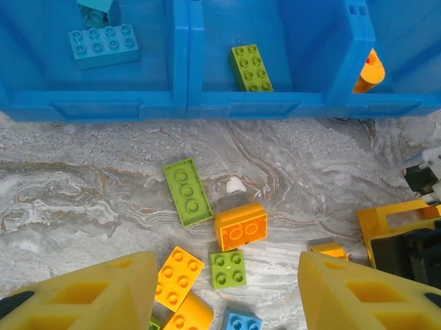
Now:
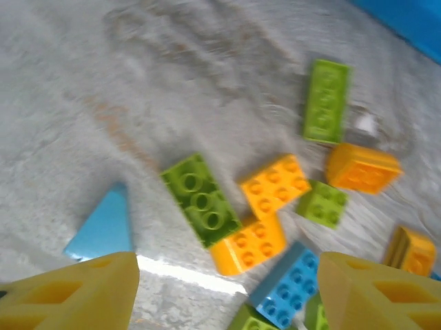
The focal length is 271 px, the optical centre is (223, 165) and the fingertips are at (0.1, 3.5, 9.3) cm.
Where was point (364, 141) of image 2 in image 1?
[238, 199]
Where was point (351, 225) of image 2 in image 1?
[268, 269]
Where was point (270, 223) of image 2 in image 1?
[185, 310]
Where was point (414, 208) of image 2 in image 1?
[316, 224]
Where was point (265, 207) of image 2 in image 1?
[174, 300]
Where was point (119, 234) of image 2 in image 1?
out of view
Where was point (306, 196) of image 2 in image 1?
[210, 269]
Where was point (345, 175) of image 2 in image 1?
[227, 239]
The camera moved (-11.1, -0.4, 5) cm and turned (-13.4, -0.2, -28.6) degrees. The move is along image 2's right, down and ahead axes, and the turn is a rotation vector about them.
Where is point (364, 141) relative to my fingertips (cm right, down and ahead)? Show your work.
In image 1: (238, 199)
Lens distortion: small
Corrected for the turn = (238, 199) rotated by (13.4, 0.2, 28.6) degrees = (236, 141)
Shift in x = 236 - 364 = -128 px
Pixels from centre = 236 - 223 = 13 px
Depth = (focal length * move right - pixels from centre * move ahead) / shift = (271 * (-11.1) - 13 * 5) / (-128) = (-3008.1 - 65) / (-128) = -3073.1 / (-128) = 24.0 cm
Right of the camera = (x - centre x) * depth / focal length = (364 - 223) * 24.0 / 271 = 12.5 cm
Down from the camera = (y - centre y) * depth / focal length = (141 - 165) * 24.0 / 271 = -2.1 cm
From the fingertips = (right, down, depth) - fingertips = (12.5, -2.1, 24.0) - (0.1, 3.5, 9.3) = (12.4, -5.6, 14.7) cm
Between the fingers? no
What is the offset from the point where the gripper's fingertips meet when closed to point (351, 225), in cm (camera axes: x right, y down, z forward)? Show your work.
In image 1: (268, 269)
Lens distortion: small
Corrected for the turn = (268, 269) rotated by (13.4, 0.2, 28.6) degrees = (229, 212)
Shift in x = 229 - 351 = -122 px
Pixels from centre = 229 - 223 = 6 px
Depth = (focal length * move right - pixels from centre * move ahead) / shift = (271 * (-11.1) - 6 * 5) / (-122) = (-3008.1 - 30) / (-122) = -3038.1 / (-122) = 24.9 cm
Right of the camera = (x - centre x) * depth / focal length = (351 - 223) * 24.9 / 271 = 11.8 cm
Down from the camera = (y - centre y) * depth / focal length = (225 - 165) * 24.9 / 271 = 5.5 cm
From the fingertips = (right, down, depth) - fingertips = (11.8, 5.5, 24.9) - (0.1, 3.5, 9.3) = (11.7, 2.0, 15.6) cm
Between the fingers? no
